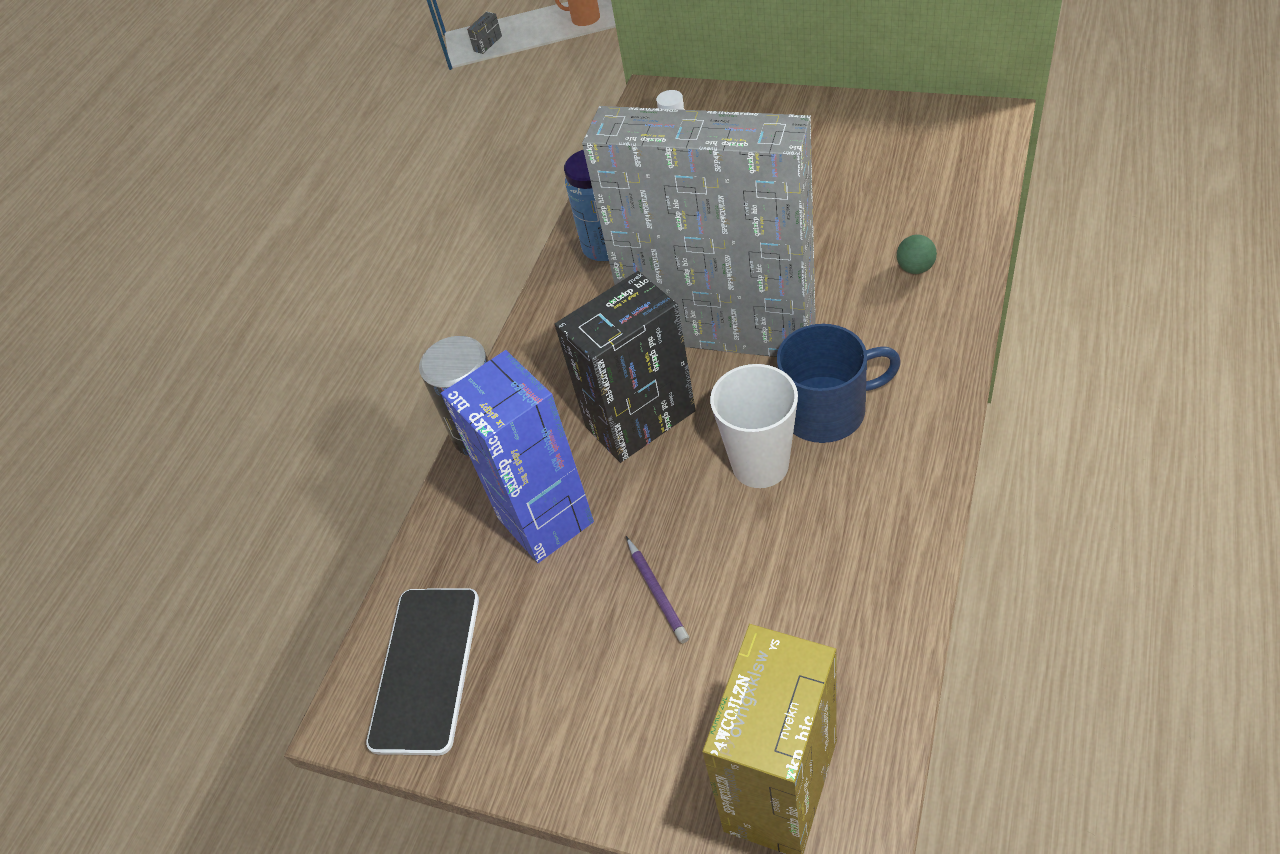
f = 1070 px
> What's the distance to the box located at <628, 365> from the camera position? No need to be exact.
100 centimeters
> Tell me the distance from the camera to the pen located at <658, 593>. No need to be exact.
98 centimeters
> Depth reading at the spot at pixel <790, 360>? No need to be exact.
107 centimeters
